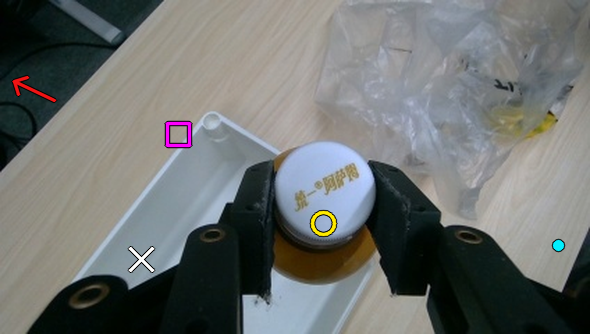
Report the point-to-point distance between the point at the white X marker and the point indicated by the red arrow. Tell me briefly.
Close to 58.7 inches.
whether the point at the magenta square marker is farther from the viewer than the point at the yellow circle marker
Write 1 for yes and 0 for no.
1
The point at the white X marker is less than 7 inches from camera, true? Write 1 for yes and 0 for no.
0
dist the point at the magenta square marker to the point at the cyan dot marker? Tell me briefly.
About 17.2 inches apart.
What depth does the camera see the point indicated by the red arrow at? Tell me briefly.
Maybe 50.4 inches.
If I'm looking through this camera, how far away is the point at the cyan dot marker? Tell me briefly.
12.0 inches.
